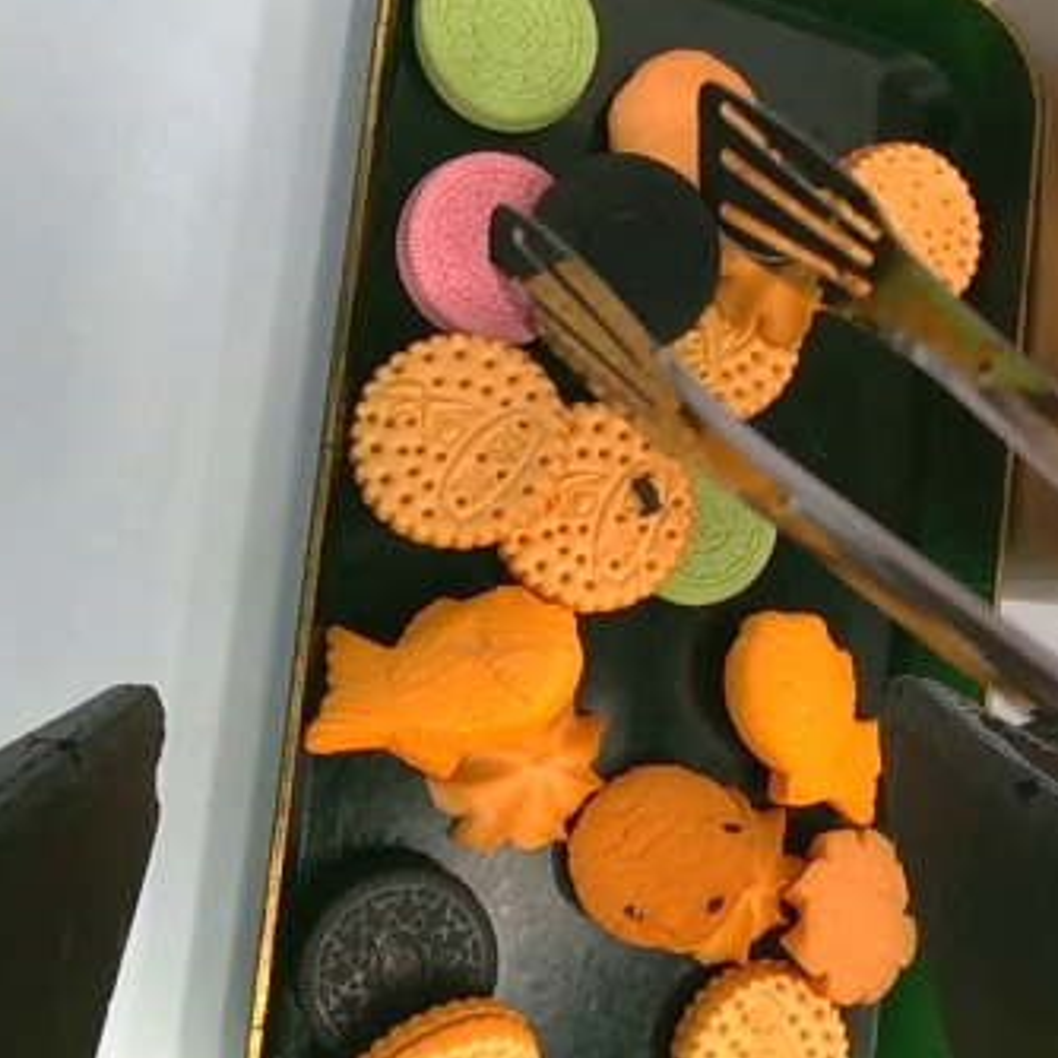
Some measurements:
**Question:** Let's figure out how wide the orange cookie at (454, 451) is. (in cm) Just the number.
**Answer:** 4.6

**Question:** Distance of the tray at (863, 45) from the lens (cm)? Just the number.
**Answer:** 33.3

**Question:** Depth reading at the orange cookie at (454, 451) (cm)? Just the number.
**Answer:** 26.9

